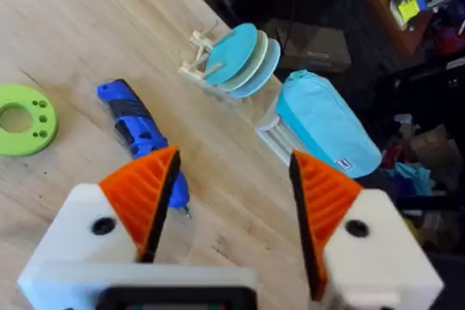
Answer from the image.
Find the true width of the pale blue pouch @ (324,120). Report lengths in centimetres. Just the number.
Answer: 10.3
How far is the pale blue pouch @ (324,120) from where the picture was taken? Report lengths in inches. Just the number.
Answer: 21.2
